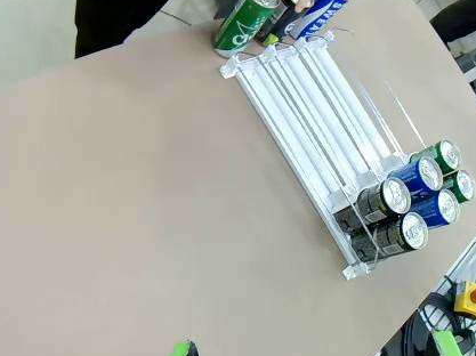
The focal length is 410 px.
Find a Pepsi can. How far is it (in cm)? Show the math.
Position in the image: (421, 176)
Edge pixels: (410, 162), (426, 195)
Size in the image = √((426 - 410)² + (195 - 162)²) = 37 px
Real size ≈ 5.3 cm
Distance from the camera = focal length × real size / size in the image = 410 × 5.3 / 37 = 58.7 cm
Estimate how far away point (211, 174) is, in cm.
55.2
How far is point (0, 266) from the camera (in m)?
0.39
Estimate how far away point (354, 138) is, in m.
0.70
